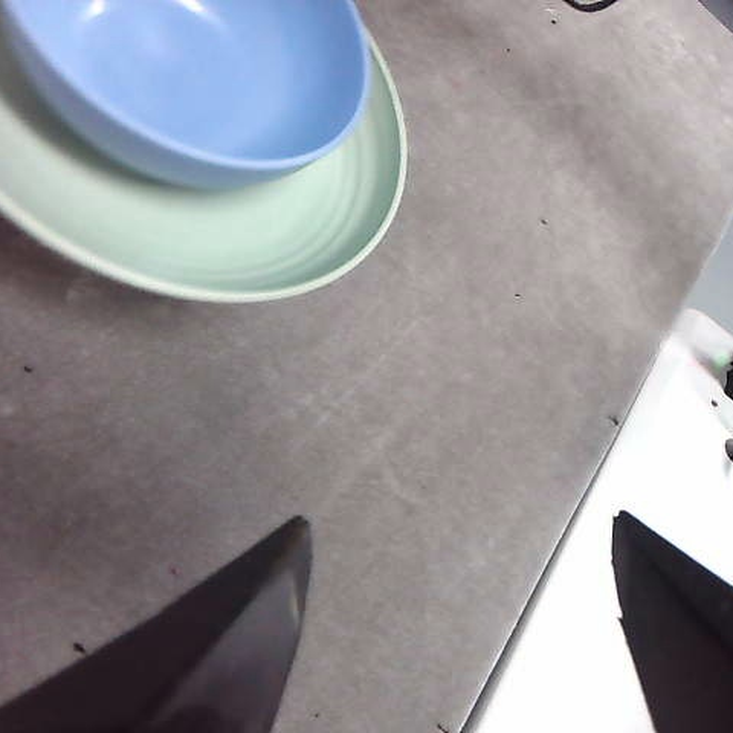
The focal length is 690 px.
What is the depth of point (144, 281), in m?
0.278
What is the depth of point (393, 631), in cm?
32.6
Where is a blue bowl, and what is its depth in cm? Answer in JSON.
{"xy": [202, 92], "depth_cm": 34.8}
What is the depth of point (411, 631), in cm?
33.0
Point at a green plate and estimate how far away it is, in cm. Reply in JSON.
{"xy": [280, 237], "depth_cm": 36.5}
